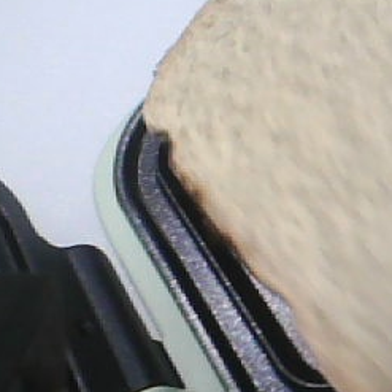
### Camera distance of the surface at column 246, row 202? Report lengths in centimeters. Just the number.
20.1

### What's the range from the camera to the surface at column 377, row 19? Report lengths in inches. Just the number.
7.7

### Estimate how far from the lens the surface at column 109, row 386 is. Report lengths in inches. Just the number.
7.5

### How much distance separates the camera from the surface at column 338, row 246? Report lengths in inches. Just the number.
7.1

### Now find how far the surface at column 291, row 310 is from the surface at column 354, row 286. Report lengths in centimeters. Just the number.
2.7

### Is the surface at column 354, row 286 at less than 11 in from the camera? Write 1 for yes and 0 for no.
1

